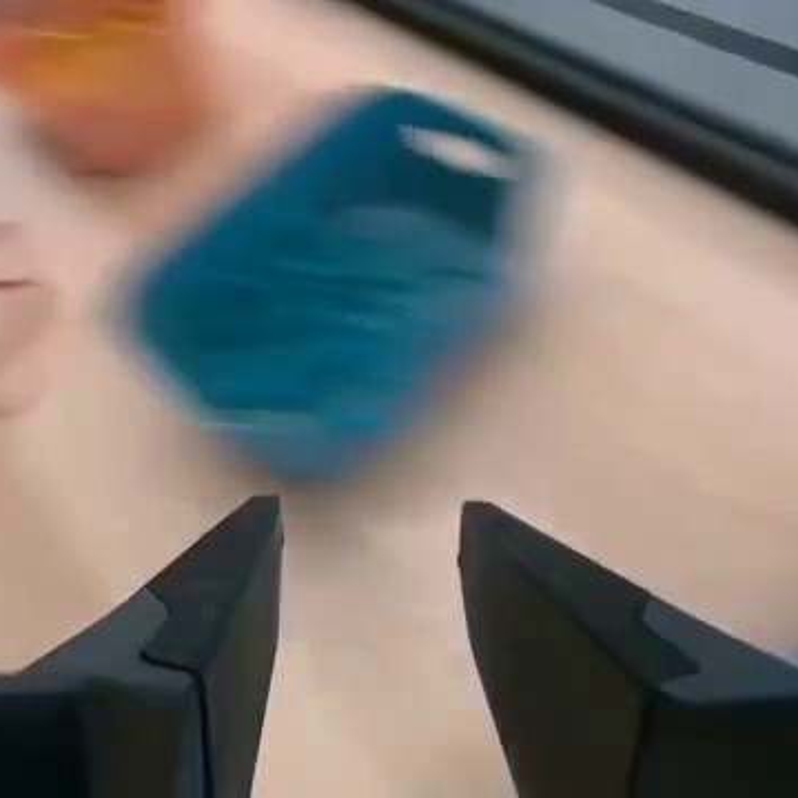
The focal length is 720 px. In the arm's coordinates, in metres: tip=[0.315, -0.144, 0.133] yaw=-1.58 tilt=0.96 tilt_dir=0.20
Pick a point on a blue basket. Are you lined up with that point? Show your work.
Blue basket: at (309, 311)
Spot straight below the gripper: (472, 698)
Error right in the picture ≈ -0.050 m
Error up in the picture ≈ 0.156 m
Picture right, in the arm's axes = (cos(yaw), sin(yaw)) = (cos(-1.58), sin(-1.58)) = (-0.009, -1.000)
Picture up, in the arm's axes = (-sin(yaw), cos(yaw)) = (1.000, -0.009)
Move = error right × picture right + error up × picture up = -0.050 × (-0.009, -1.000) + 0.156 × (1.000, -0.009) = (0.156, 0.049) m
Goal = tip + move = (0.315, -0.144) + (0.156, 0.049) = (0.471, -0.095) m
Length of the move = √(0.156² + 0.049²) = 0.164 m
Lined up (within 0.02 m)? 0.164 ≥ 0.02, so no
